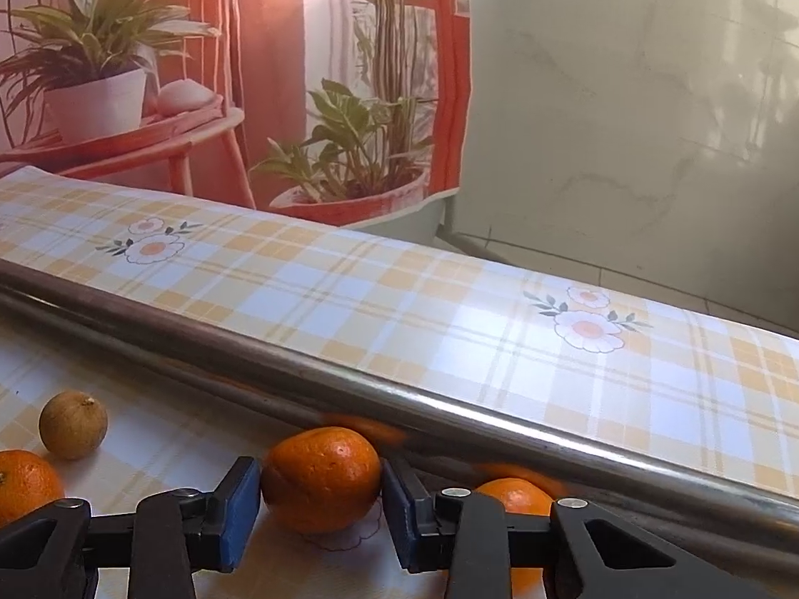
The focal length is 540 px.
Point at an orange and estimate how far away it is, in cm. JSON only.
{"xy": [323, 475], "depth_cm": 13.6}
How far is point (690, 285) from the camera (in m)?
1.069
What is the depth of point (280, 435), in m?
0.208
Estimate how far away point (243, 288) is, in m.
0.295
